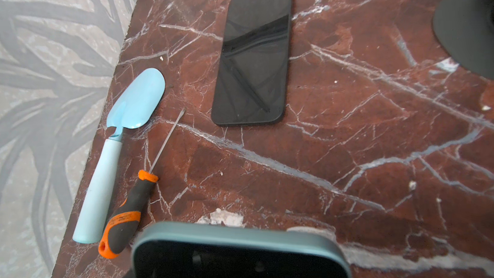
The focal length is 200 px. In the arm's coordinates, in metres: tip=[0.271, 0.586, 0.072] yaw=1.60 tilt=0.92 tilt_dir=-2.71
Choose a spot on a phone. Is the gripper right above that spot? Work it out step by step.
Phone: at (249, 101)
Spot straight below the gripper: (272, 249)
Offset right in the image ≈ -0.012 m
Offset up in the image ≈ 0.113 m
Image right, in the arm's axes = (cos(yaw), sin(yaw)) = (cos(1.60), sin(1.60)) = (-0.029, 1.000)
Image up, in the arm's axes = (-sin(yaw), cos(yaw)) = (-1.000, -0.029)
Move = offset right × image right + offset up × image up = -0.012 × (-0.029, 1.000) + 0.113 × (-1.000, -0.029) = (-0.113, -0.015) m
New position = tip + move = (0.271, 0.586) + (-0.113, -0.015) = (0.158, 0.571) m
Distance to move = √((-0.113)² + (-0.015)²) = 0.114 m
Lined up (within 0.02 m)? 0.114 ≥ 0.02, so no
